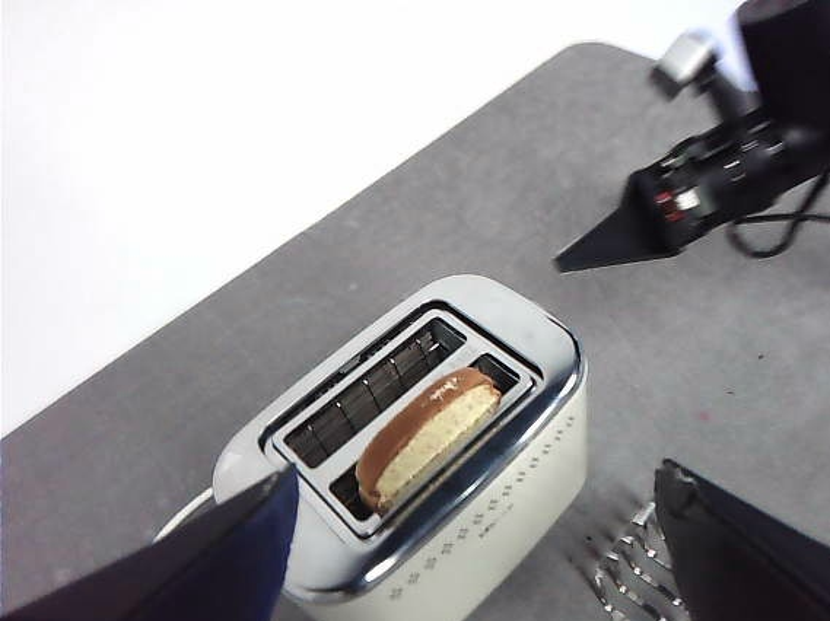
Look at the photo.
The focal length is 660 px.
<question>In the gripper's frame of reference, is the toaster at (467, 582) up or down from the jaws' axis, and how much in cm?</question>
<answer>24.6 down</answer>
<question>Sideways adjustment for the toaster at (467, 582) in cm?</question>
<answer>0.7 left</answer>
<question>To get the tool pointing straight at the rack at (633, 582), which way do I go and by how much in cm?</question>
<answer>12.4 right; 28.5 down</answer>
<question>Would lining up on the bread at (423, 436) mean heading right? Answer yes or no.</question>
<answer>no</answer>
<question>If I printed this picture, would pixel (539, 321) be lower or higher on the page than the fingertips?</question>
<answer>higher</answer>
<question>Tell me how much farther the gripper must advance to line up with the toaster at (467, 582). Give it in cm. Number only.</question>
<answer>26.7</answer>
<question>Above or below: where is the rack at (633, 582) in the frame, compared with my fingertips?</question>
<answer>below</answer>
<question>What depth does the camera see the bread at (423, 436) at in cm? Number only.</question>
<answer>41.2</answer>
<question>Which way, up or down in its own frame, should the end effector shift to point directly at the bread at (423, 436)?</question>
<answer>down</answer>
